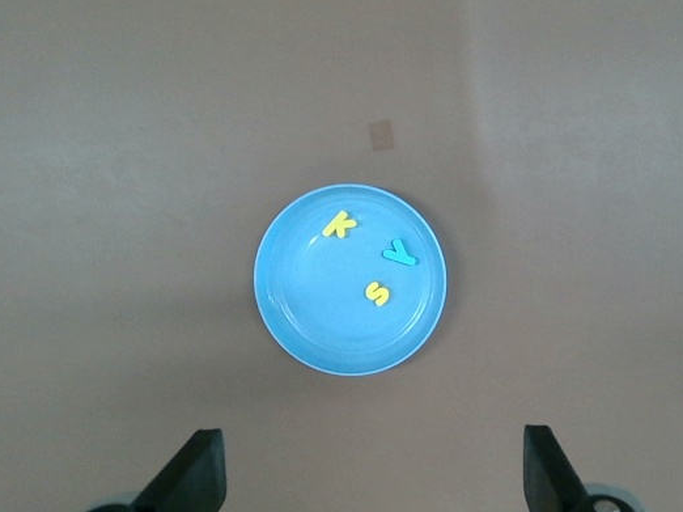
Is the gap between the fingertips and the blue plate at (301, 320) smaller than 20 centimeters? Return a boolean.
false
